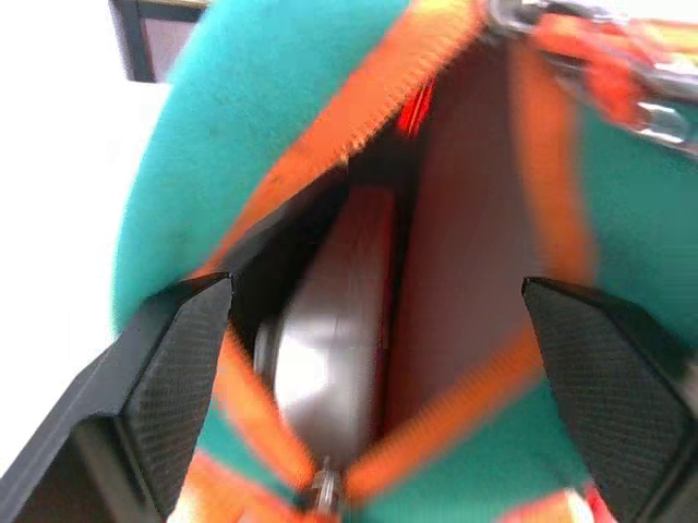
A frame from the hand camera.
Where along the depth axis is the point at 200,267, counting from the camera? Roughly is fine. roughly 90 mm
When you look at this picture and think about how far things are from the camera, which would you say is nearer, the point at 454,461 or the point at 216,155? the point at 216,155
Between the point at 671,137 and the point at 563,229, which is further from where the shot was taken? the point at 563,229
